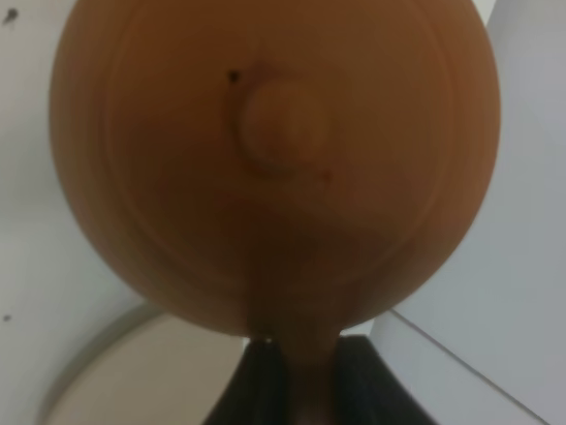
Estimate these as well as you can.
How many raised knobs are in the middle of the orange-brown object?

There is one raised knob.

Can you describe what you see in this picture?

A large, blurry orange-brown round object with a raised knob in its middle fills much of my view, with dark gripper-like parts below it and pale surfaces behind.

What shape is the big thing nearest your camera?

It is round, like a disc or shallow dome.

How far does the surface at (523, 43) sit from the spot at (115, 397)?

~0.319 m

camera to the spot at (115, 397) distance pls

~0.276 m

